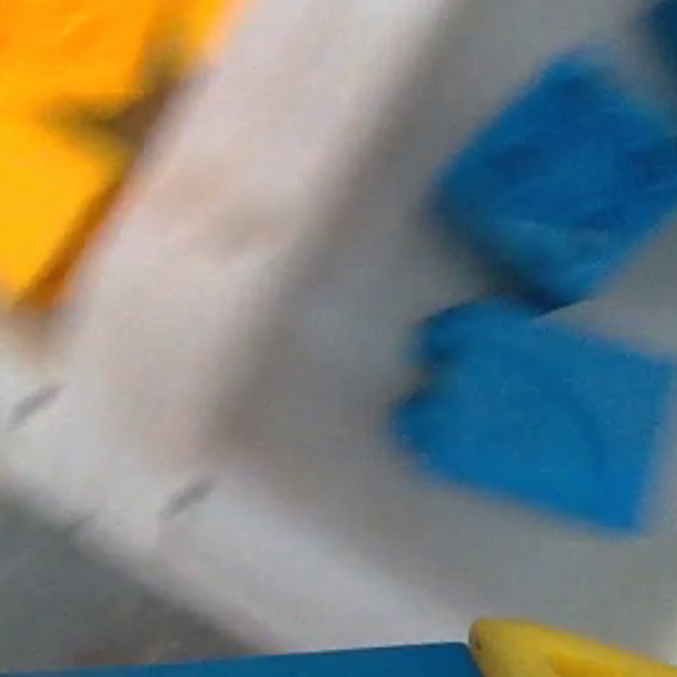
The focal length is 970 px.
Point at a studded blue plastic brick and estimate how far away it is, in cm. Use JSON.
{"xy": [566, 182], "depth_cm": 15.9}
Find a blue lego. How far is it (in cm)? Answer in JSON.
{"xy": [539, 412], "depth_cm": 16.3}
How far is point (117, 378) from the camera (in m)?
0.137
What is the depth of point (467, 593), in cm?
19.3
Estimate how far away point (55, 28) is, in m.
0.171
